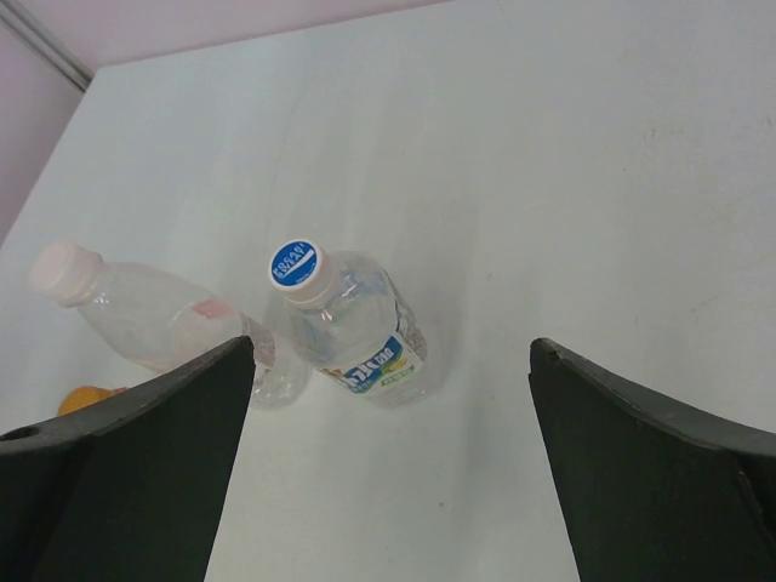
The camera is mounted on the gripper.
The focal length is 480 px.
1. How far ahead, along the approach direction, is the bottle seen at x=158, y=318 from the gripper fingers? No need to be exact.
Approx. 9 centimeters.
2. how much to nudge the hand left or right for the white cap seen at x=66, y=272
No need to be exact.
Left by 17 centimeters.
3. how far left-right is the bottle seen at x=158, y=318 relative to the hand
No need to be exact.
Left by 14 centimeters.
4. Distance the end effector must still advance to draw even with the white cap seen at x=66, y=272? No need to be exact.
Approx. 8 centimeters.
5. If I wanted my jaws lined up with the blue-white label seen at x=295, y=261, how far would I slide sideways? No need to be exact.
Left by 5 centimeters.
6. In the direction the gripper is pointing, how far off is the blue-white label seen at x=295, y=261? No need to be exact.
Approx. 7 centimeters.
